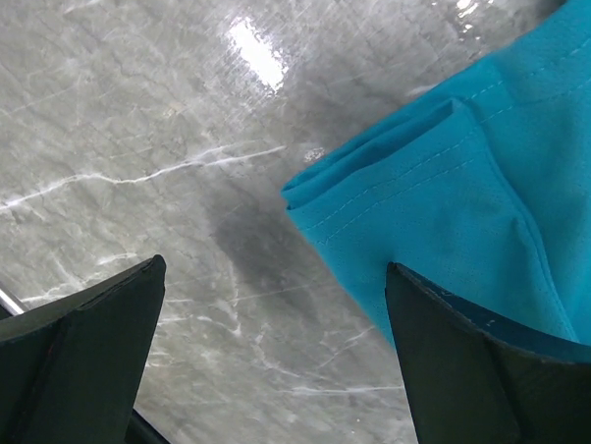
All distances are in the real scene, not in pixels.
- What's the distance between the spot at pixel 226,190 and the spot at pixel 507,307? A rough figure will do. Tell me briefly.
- Around 12 cm, point to point.
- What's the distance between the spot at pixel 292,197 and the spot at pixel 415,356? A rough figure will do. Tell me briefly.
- Around 7 cm, point to point.
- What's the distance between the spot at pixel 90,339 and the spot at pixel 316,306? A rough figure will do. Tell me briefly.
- Around 11 cm, point to point.
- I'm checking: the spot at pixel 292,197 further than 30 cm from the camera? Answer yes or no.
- no
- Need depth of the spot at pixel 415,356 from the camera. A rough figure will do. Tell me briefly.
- Its depth is about 11 cm.
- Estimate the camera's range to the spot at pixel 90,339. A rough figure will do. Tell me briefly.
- The spot at pixel 90,339 sits about 9 cm away.
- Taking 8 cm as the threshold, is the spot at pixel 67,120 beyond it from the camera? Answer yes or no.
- yes
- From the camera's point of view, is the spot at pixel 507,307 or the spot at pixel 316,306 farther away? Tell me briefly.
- The spot at pixel 316,306 is more distant.
